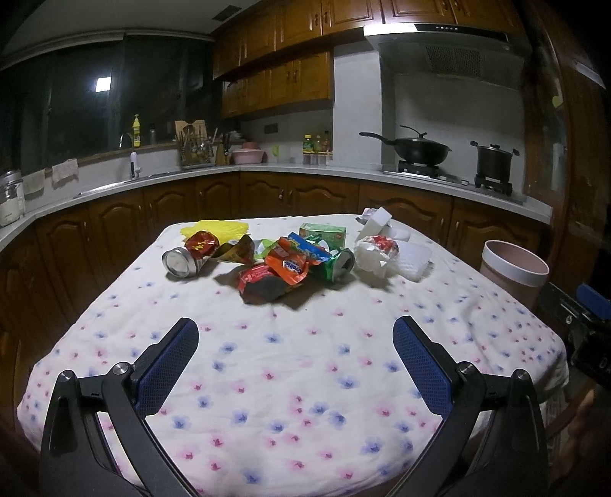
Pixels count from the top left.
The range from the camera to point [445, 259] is 16.2 inches.
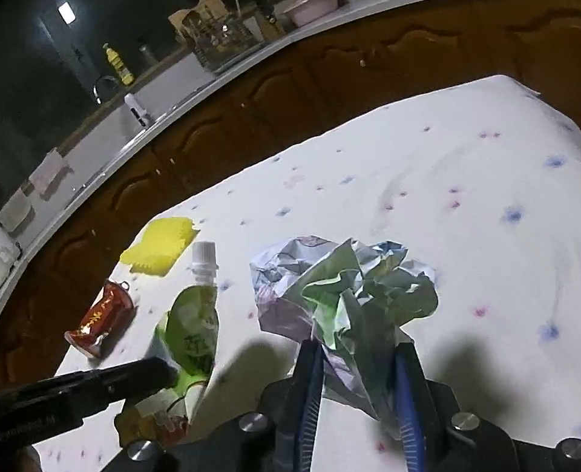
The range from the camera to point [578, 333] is 5.3 inches.
